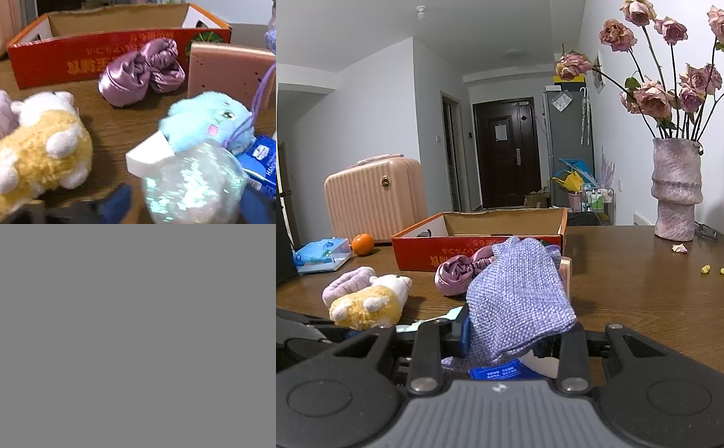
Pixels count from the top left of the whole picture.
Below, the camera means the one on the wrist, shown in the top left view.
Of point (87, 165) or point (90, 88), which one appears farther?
point (90, 88)

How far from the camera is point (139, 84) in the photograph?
0.880 ft

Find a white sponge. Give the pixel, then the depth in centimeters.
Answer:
(147, 157), 19.6 centimeters

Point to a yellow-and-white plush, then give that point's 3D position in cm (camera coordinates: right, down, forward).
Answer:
(37, 157), at (-7.3, 3.1, 16.7)

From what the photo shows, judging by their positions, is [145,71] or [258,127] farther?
[145,71]

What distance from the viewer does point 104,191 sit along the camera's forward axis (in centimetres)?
19.5

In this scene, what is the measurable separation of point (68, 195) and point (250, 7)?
3.950ft

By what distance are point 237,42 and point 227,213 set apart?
463 millimetres

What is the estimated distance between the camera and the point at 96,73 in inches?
14.01

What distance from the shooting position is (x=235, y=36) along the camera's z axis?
1.746ft

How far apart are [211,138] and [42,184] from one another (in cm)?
13.8

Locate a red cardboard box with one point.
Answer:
(81, 53)

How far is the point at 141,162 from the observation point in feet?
0.638

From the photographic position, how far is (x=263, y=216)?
0.089 m

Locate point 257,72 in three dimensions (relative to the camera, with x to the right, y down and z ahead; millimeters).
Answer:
(132, -46, 253)

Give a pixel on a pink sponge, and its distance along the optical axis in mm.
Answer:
(230, 70), 259 mm

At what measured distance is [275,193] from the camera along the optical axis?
15.3cm

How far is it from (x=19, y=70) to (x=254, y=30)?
572 mm

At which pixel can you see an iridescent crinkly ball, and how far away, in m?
(193,190), 0.123 m

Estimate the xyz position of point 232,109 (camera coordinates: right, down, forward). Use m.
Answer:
(0.086, -0.002, 0.215)

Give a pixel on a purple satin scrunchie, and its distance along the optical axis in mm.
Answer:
(140, 73), 284 mm

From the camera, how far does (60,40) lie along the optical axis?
0.319 meters
